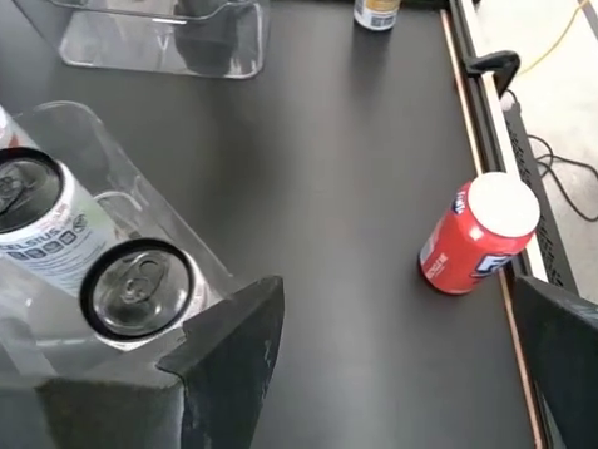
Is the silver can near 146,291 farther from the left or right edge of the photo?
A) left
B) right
B) right
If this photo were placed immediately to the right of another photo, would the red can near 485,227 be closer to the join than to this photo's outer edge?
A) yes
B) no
B) no
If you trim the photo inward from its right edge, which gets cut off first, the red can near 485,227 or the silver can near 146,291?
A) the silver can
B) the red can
B) the red can
